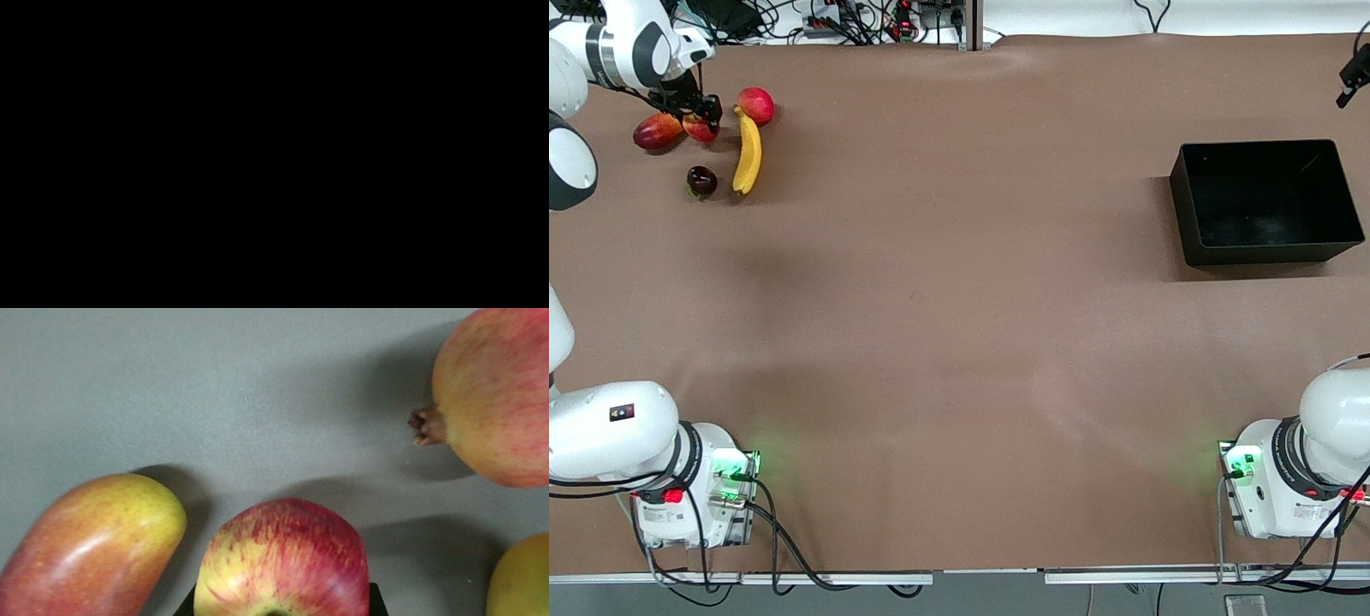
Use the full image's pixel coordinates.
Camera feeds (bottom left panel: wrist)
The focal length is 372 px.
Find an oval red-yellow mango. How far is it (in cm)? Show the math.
Pixel: (86, 564)
Opposite edges: (24, 537), (137, 613)
Size in the image = sqrt((137 - 24)^2 + (613 - 537)^2) = 136 px
Real size: about 6.0 cm
Depth = focal length * real size / size in the image = 372 * 6.0 / 136 = 16.4 cm
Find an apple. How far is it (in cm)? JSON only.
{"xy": [283, 593], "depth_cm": 12.0}
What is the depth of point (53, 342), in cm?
19.4
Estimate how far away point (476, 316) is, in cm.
13.2
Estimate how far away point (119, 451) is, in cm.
20.1
